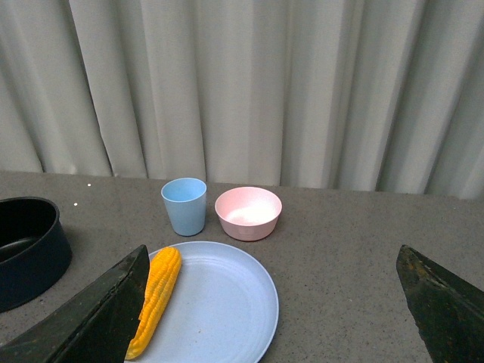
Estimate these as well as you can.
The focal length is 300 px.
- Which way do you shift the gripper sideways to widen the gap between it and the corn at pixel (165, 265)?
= right
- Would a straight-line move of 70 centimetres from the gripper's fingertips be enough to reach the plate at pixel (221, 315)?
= Yes
